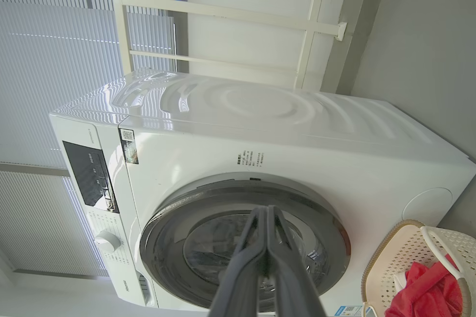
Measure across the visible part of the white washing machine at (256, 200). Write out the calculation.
Physical size ≈ 75.0 cm
Edge pixels: (72, 179), (438, 221)
Size in the image = √((438 - 72)² + (221 - 179)²) = 368 px
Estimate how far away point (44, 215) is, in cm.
156.1
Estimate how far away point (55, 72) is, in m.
1.119
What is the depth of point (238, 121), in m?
0.459
